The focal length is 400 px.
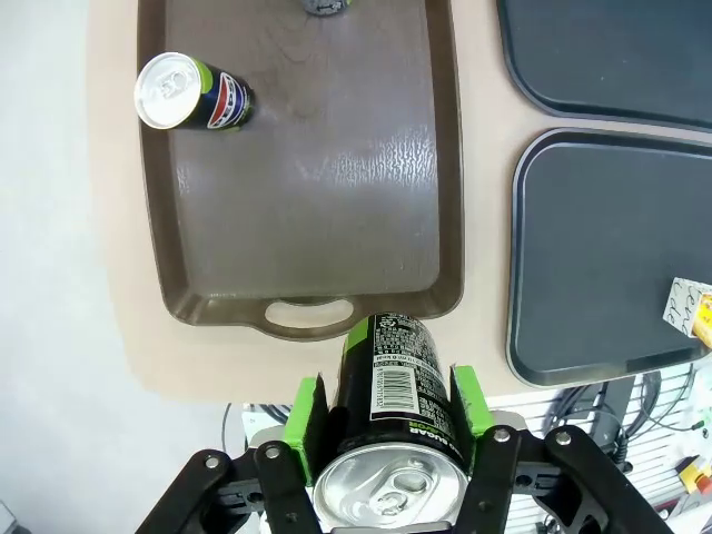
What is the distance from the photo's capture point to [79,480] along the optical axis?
1586 millimetres

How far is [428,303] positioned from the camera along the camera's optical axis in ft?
1.21

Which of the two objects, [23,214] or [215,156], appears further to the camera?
[23,214]

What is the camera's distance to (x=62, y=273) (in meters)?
1.21

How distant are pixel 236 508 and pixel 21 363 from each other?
199.8 centimetres

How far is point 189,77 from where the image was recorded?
220 millimetres

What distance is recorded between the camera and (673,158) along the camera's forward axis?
32.0 cm

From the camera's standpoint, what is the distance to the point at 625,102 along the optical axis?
309 millimetres

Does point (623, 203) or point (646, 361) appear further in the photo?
point (646, 361)

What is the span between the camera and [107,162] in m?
0.36

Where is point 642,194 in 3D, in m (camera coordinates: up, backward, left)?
(0.080, -0.335, -0.293)

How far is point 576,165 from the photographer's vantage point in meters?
0.33

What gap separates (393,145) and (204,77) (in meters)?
0.17

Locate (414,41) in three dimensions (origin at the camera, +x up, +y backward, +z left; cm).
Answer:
(20.1, -31.0, -5.1)

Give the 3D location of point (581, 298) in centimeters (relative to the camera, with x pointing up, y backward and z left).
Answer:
(-2.7, -37.0, -23.2)

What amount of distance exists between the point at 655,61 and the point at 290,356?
499mm

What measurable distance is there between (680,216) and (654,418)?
0.48 m

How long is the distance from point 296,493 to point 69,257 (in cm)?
149.8

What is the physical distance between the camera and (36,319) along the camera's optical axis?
4.190 feet

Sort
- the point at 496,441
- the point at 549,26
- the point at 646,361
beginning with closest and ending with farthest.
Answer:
1. the point at 496,441
2. the point at 549,26
3. the point at 646,361

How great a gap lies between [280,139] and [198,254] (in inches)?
5.45

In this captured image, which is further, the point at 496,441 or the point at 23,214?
the point at 23,214

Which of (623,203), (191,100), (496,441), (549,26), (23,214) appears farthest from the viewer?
(23,214)
